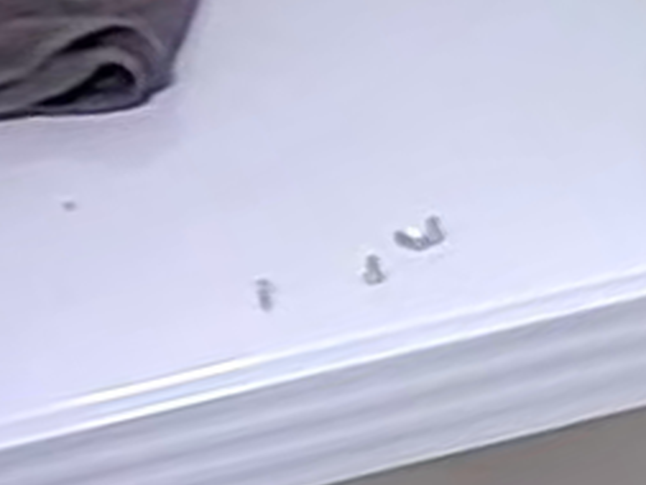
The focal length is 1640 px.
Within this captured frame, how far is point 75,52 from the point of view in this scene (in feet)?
2.380

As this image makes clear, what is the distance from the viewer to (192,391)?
0.550m

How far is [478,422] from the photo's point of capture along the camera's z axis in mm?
574

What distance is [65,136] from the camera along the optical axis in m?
0.751

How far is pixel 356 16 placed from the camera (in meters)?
0.847

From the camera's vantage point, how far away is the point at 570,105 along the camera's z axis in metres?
0.851

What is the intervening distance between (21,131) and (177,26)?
8.4 centimetres

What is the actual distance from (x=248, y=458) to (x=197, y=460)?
1.7 centimetres

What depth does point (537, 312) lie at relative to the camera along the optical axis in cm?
55.9

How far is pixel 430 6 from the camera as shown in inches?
33.18

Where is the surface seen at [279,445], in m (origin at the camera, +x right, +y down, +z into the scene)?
(-0.015, 0.069, 0.563)

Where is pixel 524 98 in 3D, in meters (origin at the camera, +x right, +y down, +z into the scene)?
(0.104, -0.075, 0.854)

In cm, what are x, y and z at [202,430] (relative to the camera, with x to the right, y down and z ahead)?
(-4.0, 6.3, 55.6)

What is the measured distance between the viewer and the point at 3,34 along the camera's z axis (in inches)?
29.69
